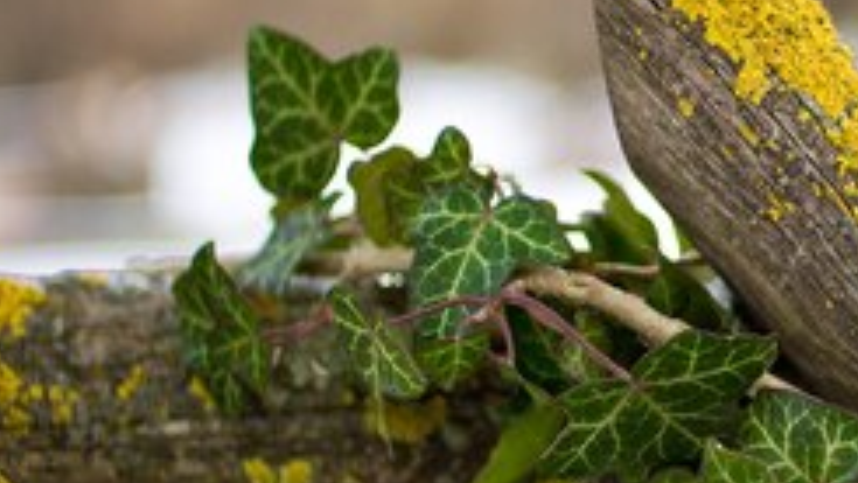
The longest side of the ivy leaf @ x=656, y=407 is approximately 6.0 centimeters.
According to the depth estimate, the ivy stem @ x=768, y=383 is 79.9 centimeters from the camera.
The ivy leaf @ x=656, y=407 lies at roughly 79.4 centimeters from the camera.
